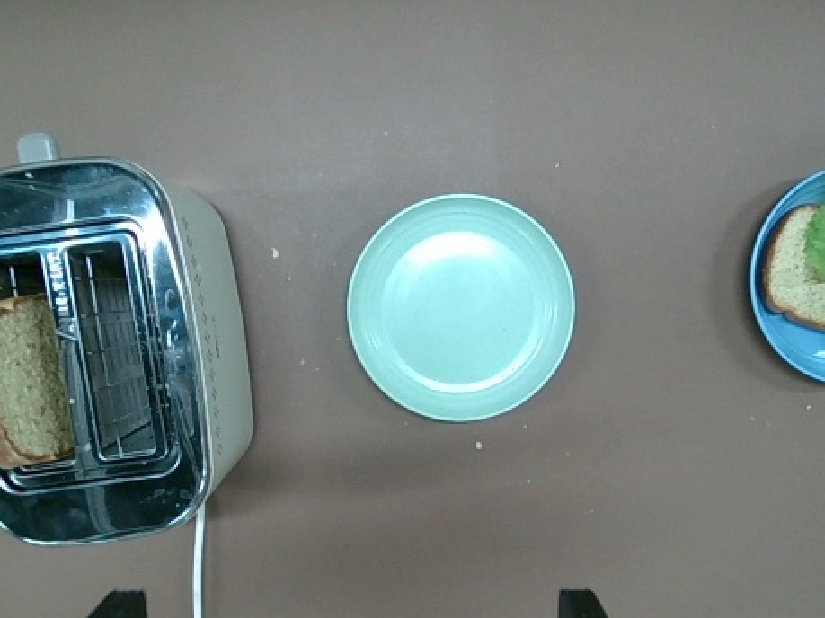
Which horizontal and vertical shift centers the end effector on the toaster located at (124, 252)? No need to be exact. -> Left: 16 cm and up: 9 cm.
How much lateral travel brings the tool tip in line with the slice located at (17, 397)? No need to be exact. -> Left: 22 cm.
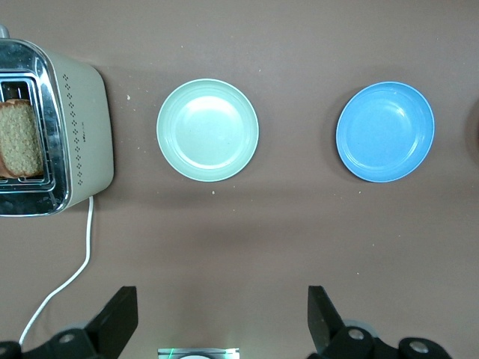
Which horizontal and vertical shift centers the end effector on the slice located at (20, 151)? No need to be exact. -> Left: 30 cm and up: 8 cm.
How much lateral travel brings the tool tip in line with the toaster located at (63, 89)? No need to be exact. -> Left: 25 cm.
